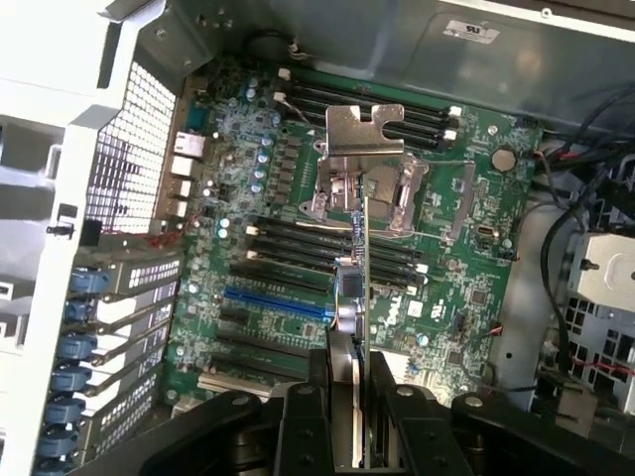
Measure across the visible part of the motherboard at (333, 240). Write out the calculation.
Physical size ≈ 28.7 cm
Endpoints: (182, 229), (516, 255)
Apparent size = √((516 − 182)² + (255 − 229)²) = 335 px
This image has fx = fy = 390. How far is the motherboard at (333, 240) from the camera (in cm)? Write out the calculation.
Depth = focal length × physical size ÷ apparent size = 390 × 28.7 ÷ 335 = 33.4 cm
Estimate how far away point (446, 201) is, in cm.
34.0
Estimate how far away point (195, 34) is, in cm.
25.4
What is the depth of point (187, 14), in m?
0.234
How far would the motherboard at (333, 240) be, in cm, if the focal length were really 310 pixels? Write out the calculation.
Depth = focal length × physical size ÷ apparent size = 310 × 28.7 ÷ 335 = 26.6 cm
